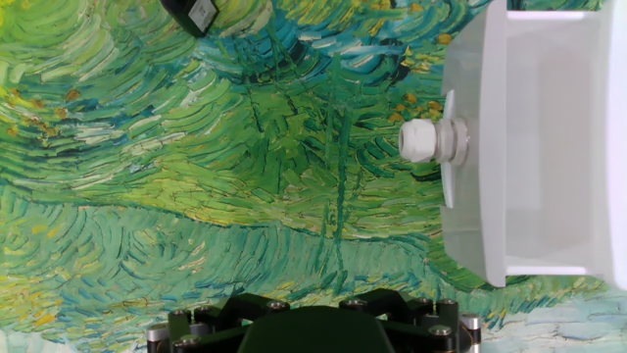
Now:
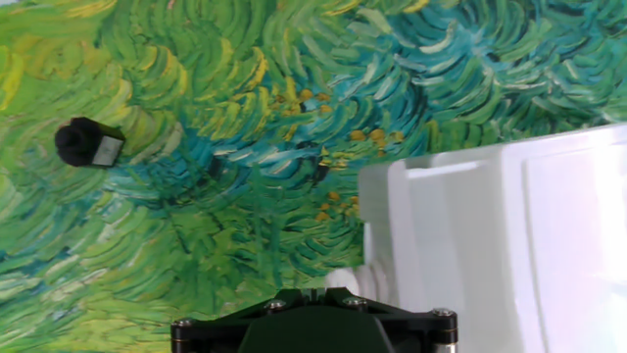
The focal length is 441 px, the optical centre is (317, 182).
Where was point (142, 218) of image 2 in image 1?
[224, 90]
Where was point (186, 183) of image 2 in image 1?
[268, 63]
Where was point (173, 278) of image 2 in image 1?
[244, 153]
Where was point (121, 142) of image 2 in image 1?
[215, 12]
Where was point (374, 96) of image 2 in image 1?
[469, 2]
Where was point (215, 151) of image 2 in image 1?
[300, 36]
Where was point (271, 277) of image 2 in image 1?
[337, 169]
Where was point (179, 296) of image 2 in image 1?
[247, 171]
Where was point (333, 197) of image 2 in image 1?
[410, 99]
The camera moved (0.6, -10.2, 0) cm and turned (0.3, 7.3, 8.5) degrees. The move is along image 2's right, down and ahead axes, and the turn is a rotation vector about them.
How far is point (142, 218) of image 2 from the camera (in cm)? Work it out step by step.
Match in image 1: (224, 90)
Lens distortion: small
Without the rotation = (224, 90) rotated by (-0.3, -7.3, -8.5) degrees = (151, 109)
Parallax in y = 109 - 218 = -109 px
Pixels from centre = 109 - 182 = -73 px
Depth = (focal length * move down - pixels from centre * move ahead) / parallax = (441 * (-10.2) - (-73) * 0) / (-109) = (-4498.2 - 0) / (-109) = -4498.2 / (-109) = 41.3 cm
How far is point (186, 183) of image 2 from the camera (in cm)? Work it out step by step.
Match in image 1: (268, 63)
Lens distortion: small
Without the rotation = (268, 63) rotated by (-0.3, -7.3, -8.5) degrees = (193, 75)
Parallax in y = 75 - 183 = -108 px
Pixels from centre = 75 - 182 = -107 px
Depth = (focal length * move down - pixels from centre * move ahead) / parallax = (441 * (-10.2) - (-107) * 0) / (-108) = (-4498.2 - 0) / (-108) = -4498.2 / (-108) = 41.6 cm
